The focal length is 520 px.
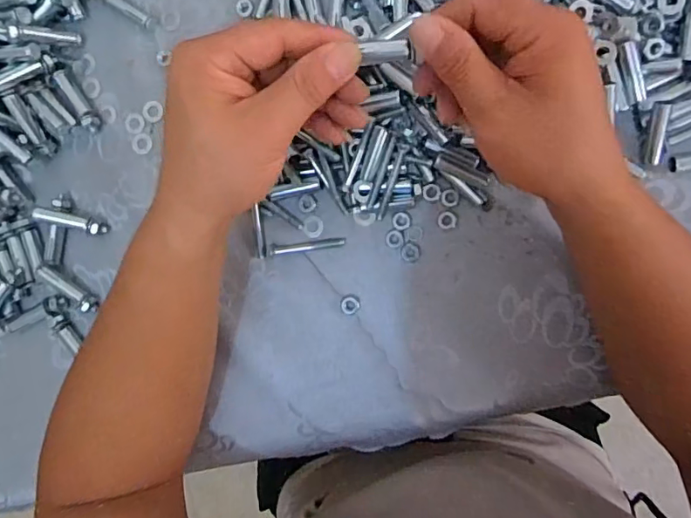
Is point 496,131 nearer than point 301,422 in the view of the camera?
Yes

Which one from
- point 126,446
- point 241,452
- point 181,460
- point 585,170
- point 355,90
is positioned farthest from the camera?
point 241,452

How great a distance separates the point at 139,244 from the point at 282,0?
0.21 metres

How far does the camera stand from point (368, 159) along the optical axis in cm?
36.3

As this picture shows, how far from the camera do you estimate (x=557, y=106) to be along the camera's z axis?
9.74 inches

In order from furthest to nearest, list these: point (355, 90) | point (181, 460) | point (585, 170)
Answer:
point (181, 460) → point (355, 90) → point (585, 170)

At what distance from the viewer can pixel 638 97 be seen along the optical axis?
34.1cm

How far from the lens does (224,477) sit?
1.20 metres

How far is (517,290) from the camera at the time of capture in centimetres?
37.2

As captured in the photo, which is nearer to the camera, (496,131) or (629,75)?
(496,131)

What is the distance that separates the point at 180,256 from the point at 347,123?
4.71 inches

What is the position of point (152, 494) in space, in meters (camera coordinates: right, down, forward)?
(-0.128, 0.157, 0.345)

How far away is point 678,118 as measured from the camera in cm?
35.2

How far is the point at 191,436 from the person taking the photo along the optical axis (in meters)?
0.36

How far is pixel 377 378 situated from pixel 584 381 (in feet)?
0.49

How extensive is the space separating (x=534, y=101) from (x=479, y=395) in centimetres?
21.9

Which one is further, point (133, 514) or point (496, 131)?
point (133, 514)

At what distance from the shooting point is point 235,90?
253mm

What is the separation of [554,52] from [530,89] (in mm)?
18

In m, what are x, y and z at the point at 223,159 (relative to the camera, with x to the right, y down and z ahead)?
(-0.060, -0.050, 0.258)

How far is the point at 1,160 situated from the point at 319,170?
261 mm

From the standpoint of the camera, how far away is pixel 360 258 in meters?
0.38

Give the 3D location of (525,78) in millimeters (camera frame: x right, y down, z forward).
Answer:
(87, -87, 252)
